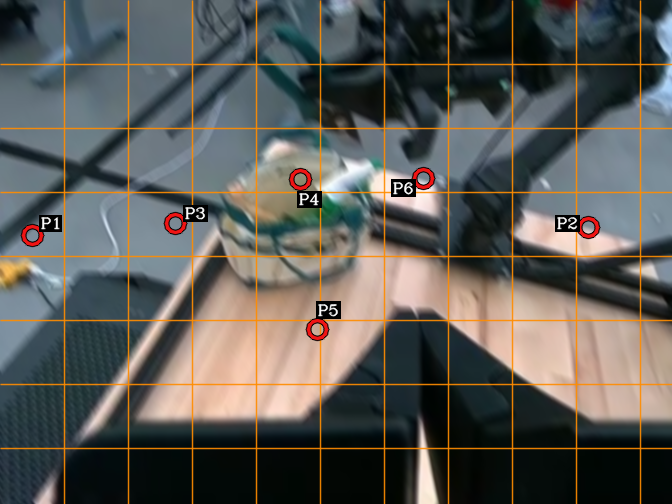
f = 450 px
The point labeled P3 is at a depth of 1.85 m.
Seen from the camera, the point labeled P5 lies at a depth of 0.62 m.
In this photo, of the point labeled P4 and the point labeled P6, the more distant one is the point labeled P6.
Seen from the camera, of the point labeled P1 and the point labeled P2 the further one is the point labeled P2.
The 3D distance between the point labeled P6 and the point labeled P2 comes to 0.89 m.
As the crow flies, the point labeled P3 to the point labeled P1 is 0.48 m.
